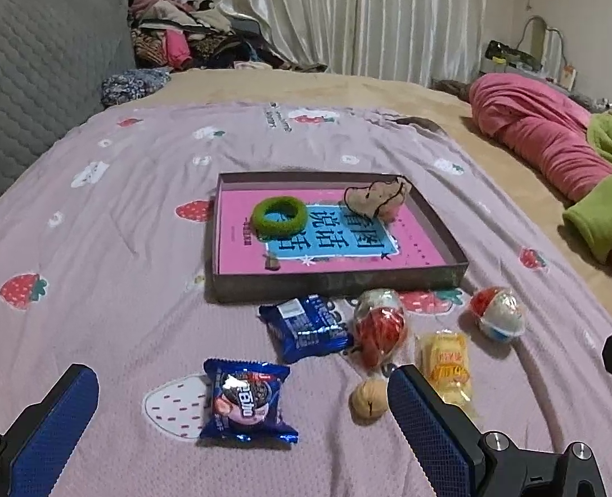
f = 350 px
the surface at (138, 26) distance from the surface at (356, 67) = 67.1 in
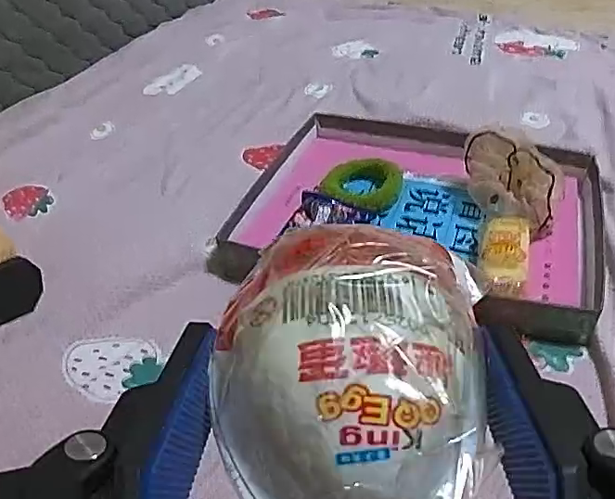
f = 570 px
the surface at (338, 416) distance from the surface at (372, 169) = 18.9 in
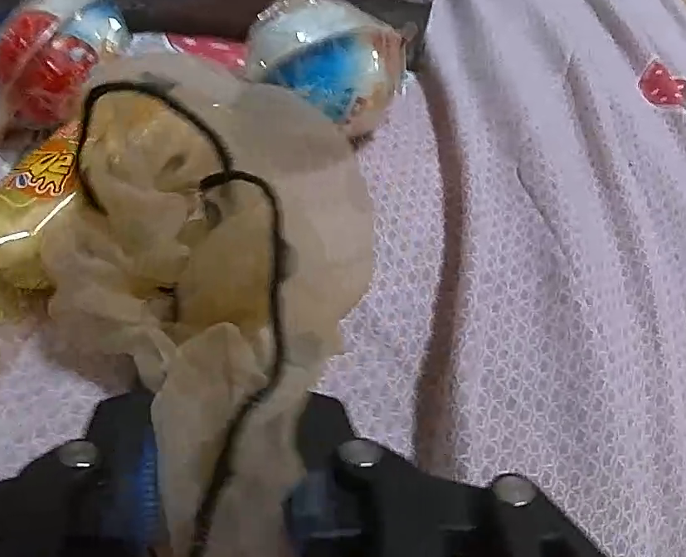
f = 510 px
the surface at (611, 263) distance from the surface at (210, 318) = 5.6 in
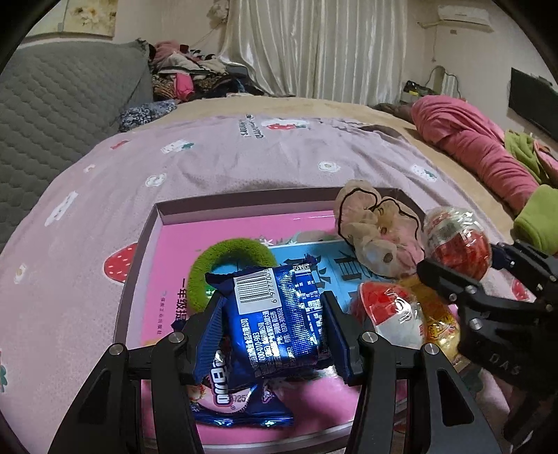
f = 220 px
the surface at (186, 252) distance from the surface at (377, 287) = 6.6 in
